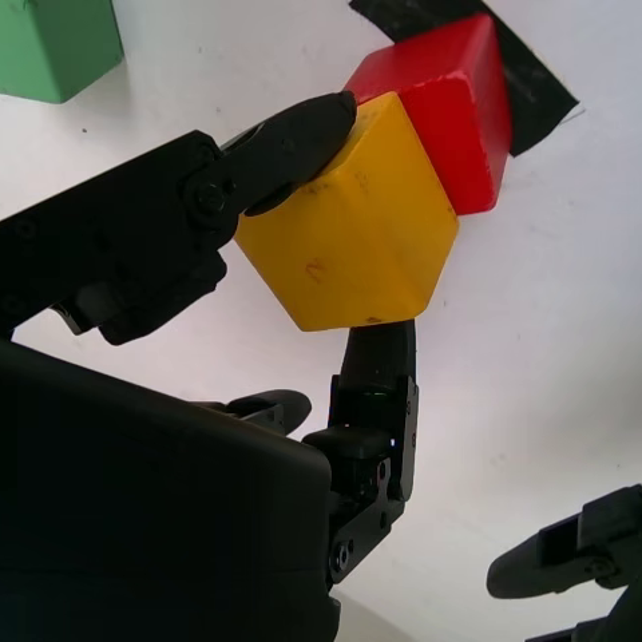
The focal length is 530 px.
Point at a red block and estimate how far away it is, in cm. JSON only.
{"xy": [444, 72], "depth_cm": 15.0}
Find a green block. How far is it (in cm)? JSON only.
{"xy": [40, 50], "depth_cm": 19.7}
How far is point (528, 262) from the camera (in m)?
0.239
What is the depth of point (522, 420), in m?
0.318
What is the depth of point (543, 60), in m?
0.180
